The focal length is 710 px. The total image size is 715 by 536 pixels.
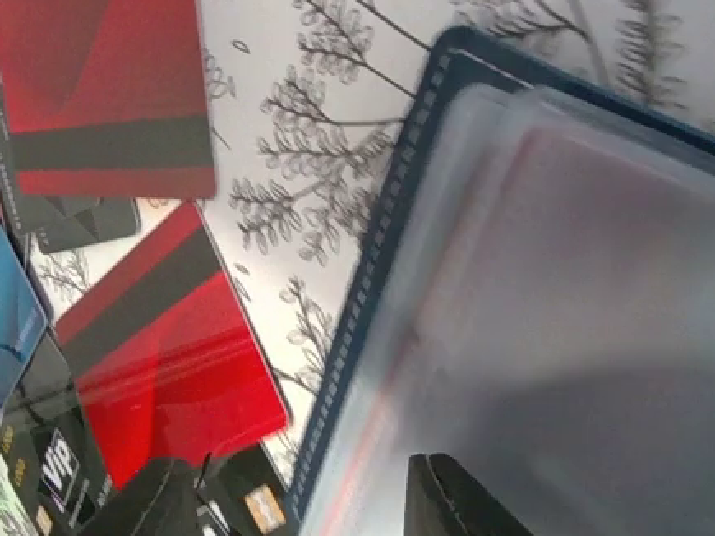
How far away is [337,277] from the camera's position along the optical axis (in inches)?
5.07

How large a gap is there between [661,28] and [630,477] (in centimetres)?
5.5

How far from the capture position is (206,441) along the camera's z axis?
16.7cm

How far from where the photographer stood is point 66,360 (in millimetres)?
208

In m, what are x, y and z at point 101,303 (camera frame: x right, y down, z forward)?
(-0.070, 0.010, 0.186)

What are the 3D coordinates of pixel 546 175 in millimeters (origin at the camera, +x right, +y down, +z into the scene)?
(24, -12, 92)

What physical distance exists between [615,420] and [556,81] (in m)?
0.044

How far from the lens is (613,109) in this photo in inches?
3.60

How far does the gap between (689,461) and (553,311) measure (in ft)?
0.075

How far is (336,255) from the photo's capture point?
0.128 metres

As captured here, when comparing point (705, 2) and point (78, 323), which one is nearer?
point (705, 2)

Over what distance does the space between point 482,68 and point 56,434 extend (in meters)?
0.188

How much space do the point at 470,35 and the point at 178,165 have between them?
7.5 cm

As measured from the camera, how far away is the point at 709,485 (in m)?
0.086

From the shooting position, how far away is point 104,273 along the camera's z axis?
182mm

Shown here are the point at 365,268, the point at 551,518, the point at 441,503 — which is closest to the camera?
the point at 441,503

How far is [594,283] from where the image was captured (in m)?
0.089

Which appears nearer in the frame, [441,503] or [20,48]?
[441,503]

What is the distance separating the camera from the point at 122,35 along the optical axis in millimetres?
152

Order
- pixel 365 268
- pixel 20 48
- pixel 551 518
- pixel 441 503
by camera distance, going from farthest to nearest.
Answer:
pixel 20 48
pixel 365 268
pixel 551 518
pixel 441 503

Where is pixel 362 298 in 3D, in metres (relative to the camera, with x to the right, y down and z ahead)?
(0.000, 0.005, 0.123)
